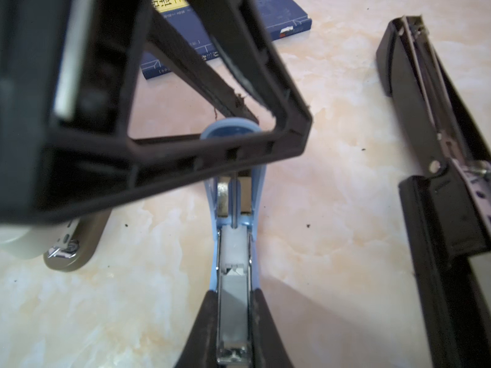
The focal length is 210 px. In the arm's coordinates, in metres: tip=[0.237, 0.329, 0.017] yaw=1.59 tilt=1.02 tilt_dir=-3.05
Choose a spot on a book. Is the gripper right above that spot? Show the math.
Book: pixel (285, 19)
Spot straight below the gripper: (229, 302)
Error right in the picture ~ 0.062 m
Error up in the picture ~ 0.251 m
Picture right, in the arm's axes = (cos(yaw), sin(yaw)) = (cos(1.59), sin(1.59)) = (-0.019, 1.000)
Picture up, in the arm's axes = (-sin(yaw), cos(yaw)) = (-1.000, -0.019)
Move = error right * picture right + error up * picture up = 0.062 * (-0.019, 1.000) + 0.251 * (-1.000, -0.019) = (-0.252, 0.057) m
New position = tip + move = (0.237, 0.329) + (-0.252, 0.057) = (-0.015, 0.386) m
Distance to move = sqrt((-0.252)**2 + 0.057**2) = 0.258 m
Lined up (within 0.02 m)? 0.258 >= 0.02, so no
